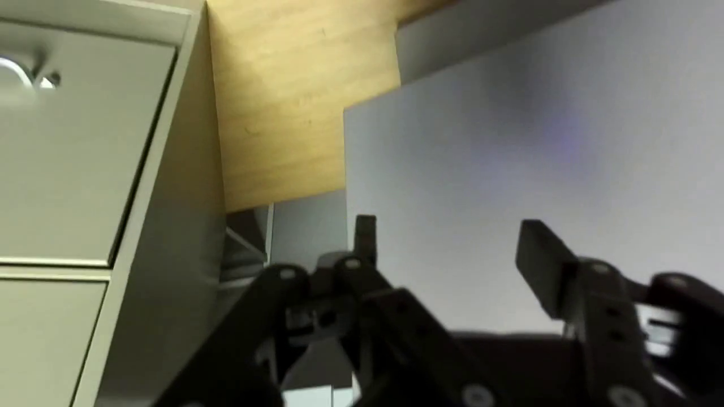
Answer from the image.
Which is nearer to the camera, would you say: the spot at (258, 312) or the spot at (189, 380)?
The spot at (189, 380) is in front.
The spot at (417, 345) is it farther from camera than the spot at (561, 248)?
no
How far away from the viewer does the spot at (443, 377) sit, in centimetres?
Close to 7.2 centimeters.
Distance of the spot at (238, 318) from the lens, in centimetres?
9.8 centimeters from the camera.
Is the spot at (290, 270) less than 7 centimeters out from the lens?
no
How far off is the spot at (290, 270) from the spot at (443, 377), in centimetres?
About 5.8 centimeters apart.
